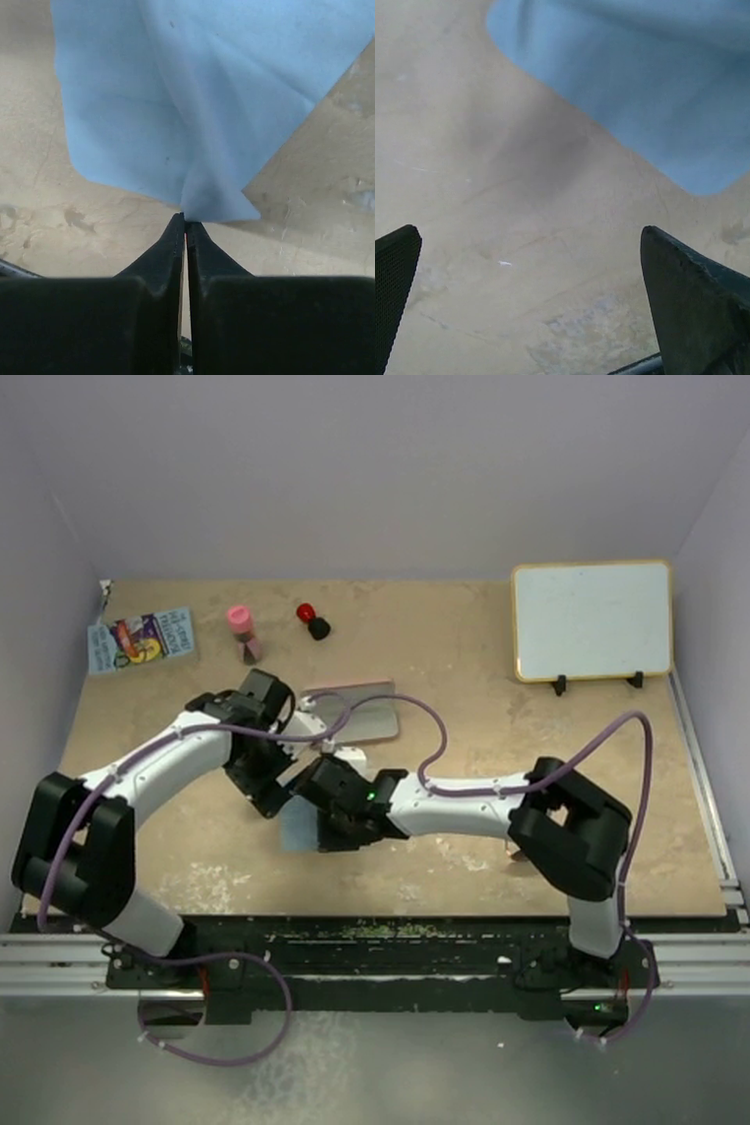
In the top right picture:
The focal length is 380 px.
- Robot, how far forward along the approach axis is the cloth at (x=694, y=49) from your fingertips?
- Around 55 millimeters forward.
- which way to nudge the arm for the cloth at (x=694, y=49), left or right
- Right, that's it.
